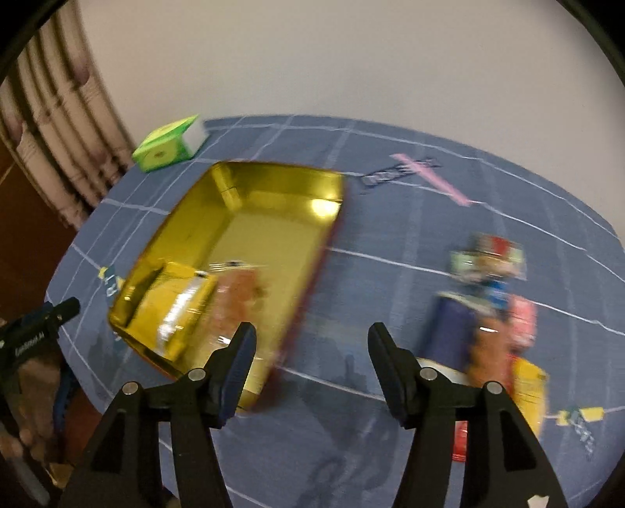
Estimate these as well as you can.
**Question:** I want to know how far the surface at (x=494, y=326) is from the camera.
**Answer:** Maybe 6 in.

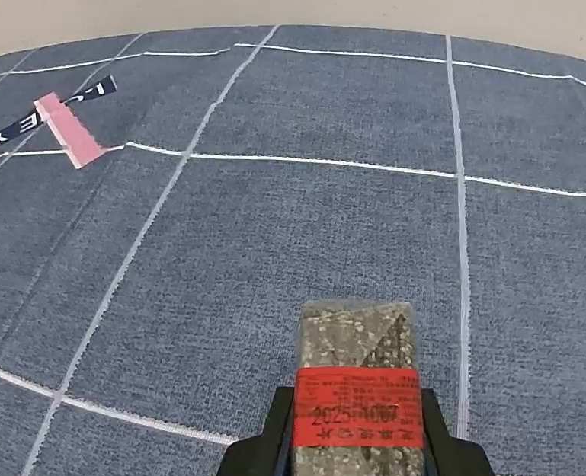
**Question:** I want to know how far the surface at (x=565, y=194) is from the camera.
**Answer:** Maybe 7 in.

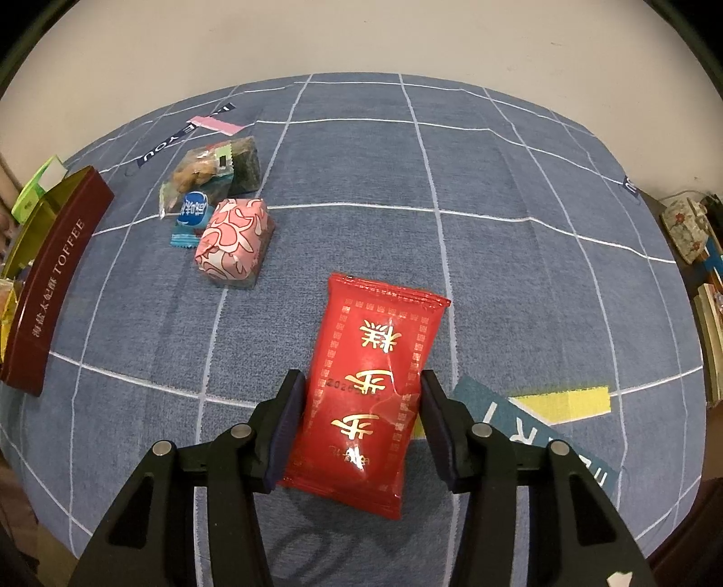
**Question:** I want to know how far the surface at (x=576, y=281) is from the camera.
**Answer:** Maybe 6 in.

